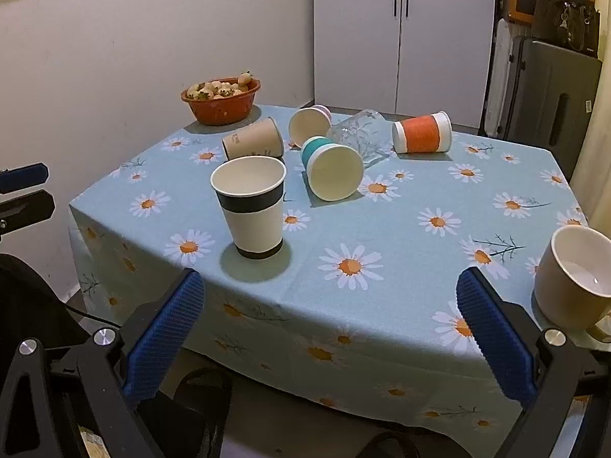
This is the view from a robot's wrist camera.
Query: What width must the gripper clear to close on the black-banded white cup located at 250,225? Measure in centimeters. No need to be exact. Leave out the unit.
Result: 6
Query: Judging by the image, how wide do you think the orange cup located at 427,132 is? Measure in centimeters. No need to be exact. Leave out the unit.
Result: 6
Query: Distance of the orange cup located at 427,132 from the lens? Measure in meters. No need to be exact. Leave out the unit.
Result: 0.50
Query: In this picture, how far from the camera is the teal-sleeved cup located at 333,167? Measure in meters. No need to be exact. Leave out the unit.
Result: 0.40
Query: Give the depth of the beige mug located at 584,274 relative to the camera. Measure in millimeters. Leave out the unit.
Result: 252
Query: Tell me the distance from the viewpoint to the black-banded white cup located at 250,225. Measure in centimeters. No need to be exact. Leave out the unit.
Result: 30
